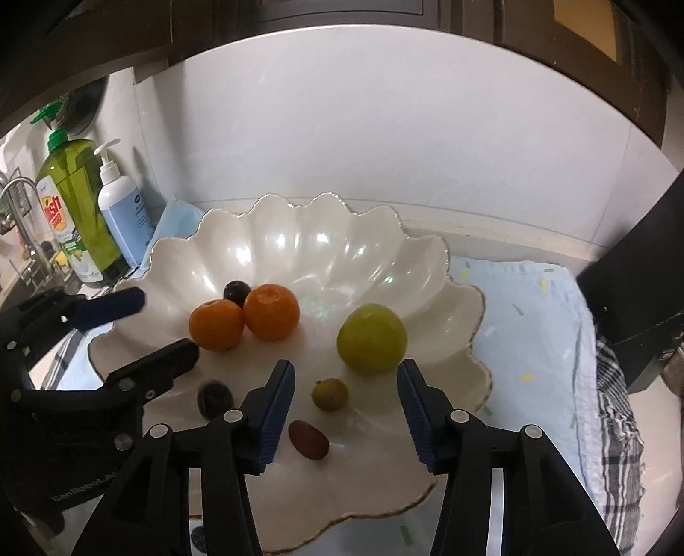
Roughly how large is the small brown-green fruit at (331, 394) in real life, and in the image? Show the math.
Actual size ~ 2.4 cm
Opposite edges: (312, 400), (348, 390)
Size in the image = sqrt((348 - 312)**2 + (400 - 390)**2) = 37 px
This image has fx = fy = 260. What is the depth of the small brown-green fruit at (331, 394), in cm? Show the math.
Distance = focal length * actual size / size in the image = 260 * 2.4 / 37 = 16.9 cm
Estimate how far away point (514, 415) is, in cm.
16.0
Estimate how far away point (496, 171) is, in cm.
21.6
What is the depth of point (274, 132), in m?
0.221
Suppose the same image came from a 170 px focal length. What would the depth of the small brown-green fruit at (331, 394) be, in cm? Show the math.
Distance = focal length * actual size / size in the image = 170 * 2.4 / 37 = 11.0 cm
